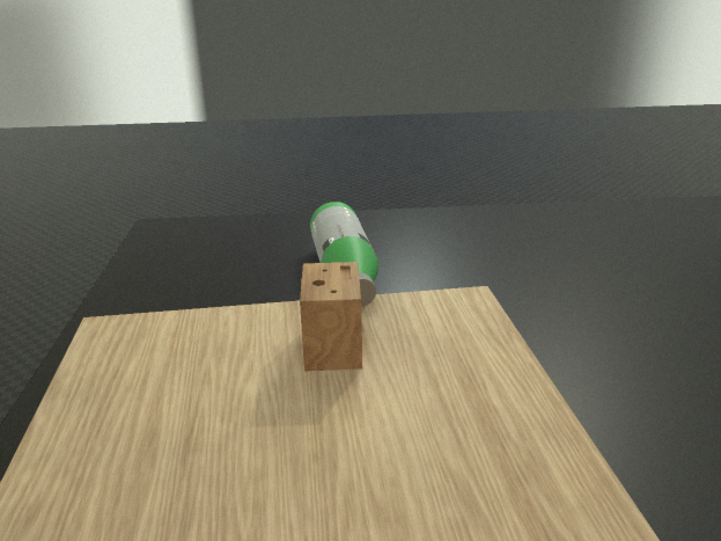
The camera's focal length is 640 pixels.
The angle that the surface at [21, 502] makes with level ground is 0 degrees.
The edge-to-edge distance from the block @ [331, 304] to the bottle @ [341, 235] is 0.4 inches.
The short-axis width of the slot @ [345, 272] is 0.3 inches.
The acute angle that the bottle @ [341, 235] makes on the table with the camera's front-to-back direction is 10 degrees.
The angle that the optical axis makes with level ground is 26 degrees.
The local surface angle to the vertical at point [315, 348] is 0 degrees.
